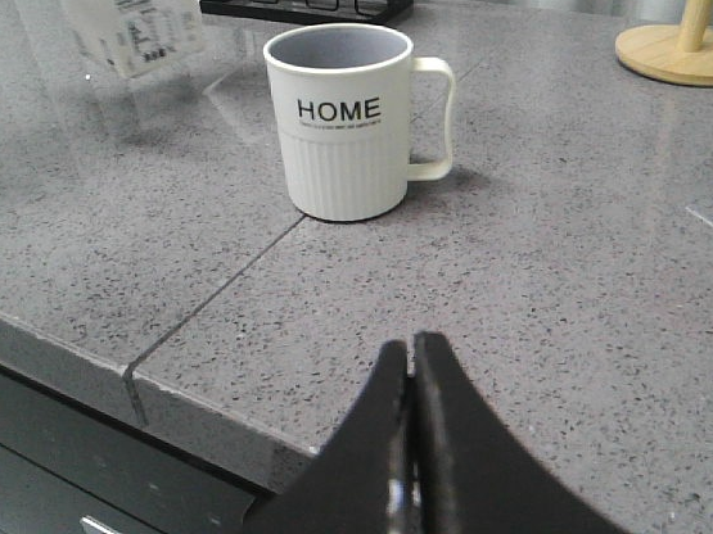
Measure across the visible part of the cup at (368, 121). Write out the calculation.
Actual size ≈ 11.4 cm
Endpoints: (351, 23), (384, 212)
Size in pixels = √((384 - 351)² + (212 - 23)²) = 192 px
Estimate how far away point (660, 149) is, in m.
0.453
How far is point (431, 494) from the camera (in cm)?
7.7
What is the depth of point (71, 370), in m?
0.303
